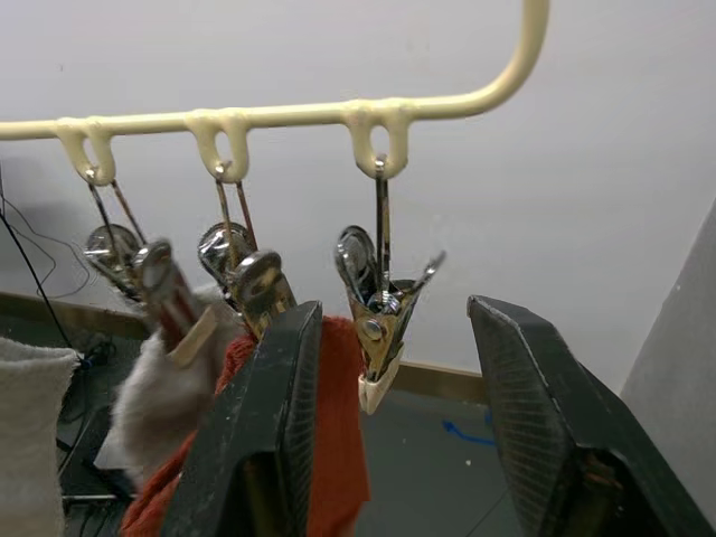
What distance separates the surface at (x=536, y=350) from the camera? Reply in plain English. The surface at (x=536, y=350) lies at roughly 0.074 m from the camera.
From the camera's viewpoint, is the surface at (x=309, y=430) closer in than the surface at (x=253, y=274)? yes
distance camera the surface at (x=236, y=411)
Reply in plain English. As far as I can tell, the surface at (x=236, y=411) is 0.066 m from the camera.
Checking: how far is the surface at (x=519, y=370) from my camera right now? Reply in plain English. The surface at (x=519, y=370) lies at roughly 0.077 m from the camera.
From this vantage point, how far off is the surface at (x=539, y=366)? Reply in plain English. The camera is separated from the surface at (x=539, y=366) by 0.071 m.
How much distance separates the camera from the surface at (x=293, y=399)? Reply in plain English. The depth of the surface at (x=293, y=399) is 0.068 m.
